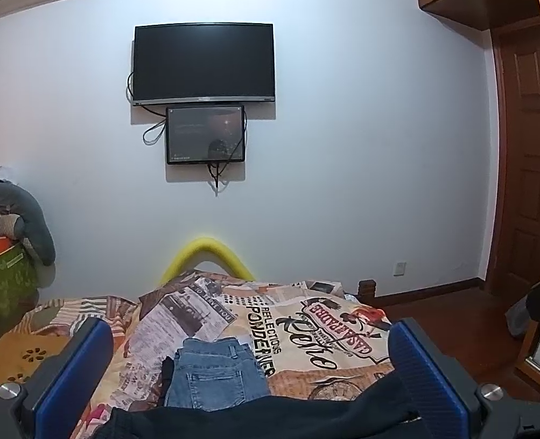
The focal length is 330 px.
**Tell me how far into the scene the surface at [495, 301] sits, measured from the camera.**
203.0 centimeters

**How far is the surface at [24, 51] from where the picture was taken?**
132.6 centimeters

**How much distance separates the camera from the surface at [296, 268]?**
193.5 centimeters

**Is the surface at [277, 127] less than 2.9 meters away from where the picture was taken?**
Yes

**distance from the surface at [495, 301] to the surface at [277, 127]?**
202.8 centimeters

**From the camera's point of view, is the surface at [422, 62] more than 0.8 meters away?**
Yes

